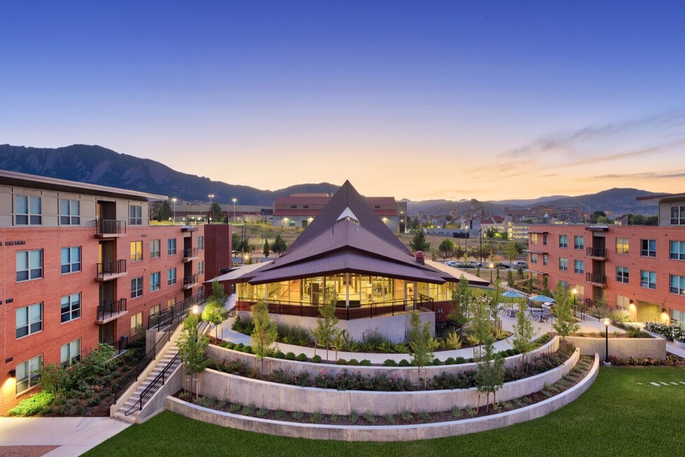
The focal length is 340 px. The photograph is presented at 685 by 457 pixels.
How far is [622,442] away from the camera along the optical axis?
11.6 metres

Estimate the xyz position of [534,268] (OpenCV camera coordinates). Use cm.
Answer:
(2694, 569, 4699)

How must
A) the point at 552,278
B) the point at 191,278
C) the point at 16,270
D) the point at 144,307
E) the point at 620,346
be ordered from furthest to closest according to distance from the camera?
the point at 552,278
the point at 191,278
the point at 144,307
the point at 620,346
the point at 16,270

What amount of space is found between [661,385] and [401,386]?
1444 centimetres

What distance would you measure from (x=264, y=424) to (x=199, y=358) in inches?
178

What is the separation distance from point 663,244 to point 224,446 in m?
35.4

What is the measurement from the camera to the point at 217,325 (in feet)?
69.5

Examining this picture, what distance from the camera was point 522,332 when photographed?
16195 millimetres

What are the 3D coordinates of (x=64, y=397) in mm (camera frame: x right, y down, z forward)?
(-13186, 8036, 15754)

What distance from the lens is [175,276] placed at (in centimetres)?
3134

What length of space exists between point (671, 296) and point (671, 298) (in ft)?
0.36

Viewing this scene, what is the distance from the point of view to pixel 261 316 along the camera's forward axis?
51.6 feet

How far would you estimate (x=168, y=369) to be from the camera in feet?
54.2

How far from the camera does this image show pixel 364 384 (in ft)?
44.7

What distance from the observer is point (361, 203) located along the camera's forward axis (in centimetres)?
3622

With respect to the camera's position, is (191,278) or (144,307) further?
(191,278)

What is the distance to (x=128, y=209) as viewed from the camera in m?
26.4

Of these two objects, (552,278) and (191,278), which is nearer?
(191,278)

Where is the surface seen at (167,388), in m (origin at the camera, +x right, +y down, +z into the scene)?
(-8.11, 7.45, 15.43)

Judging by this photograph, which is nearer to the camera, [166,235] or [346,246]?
[346,246]

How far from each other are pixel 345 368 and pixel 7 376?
51.3 feet

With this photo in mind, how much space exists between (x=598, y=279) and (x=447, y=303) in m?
23.3

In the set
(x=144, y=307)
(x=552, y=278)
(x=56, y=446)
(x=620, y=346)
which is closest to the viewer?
(x=56, y=446)
